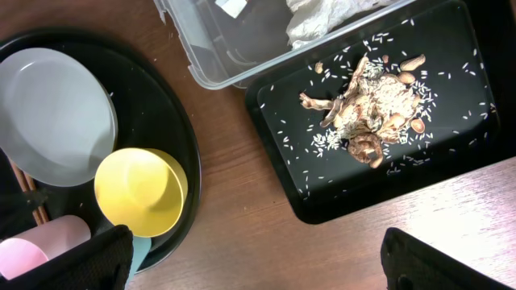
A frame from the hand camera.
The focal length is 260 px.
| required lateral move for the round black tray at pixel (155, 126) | Left. |
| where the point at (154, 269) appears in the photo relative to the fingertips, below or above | Below. |
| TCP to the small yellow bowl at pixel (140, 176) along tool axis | 24.5 cm. |
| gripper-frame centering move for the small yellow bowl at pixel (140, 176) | 16.5 cm to the left, 12.3 cm down. |
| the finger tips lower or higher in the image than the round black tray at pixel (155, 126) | Lower. |
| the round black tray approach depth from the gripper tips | 26.0 cm. |
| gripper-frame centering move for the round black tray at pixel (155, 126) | 13.8 cm to the left, 5.2 cm down. |
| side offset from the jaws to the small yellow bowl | 16.5 cm to the left. |
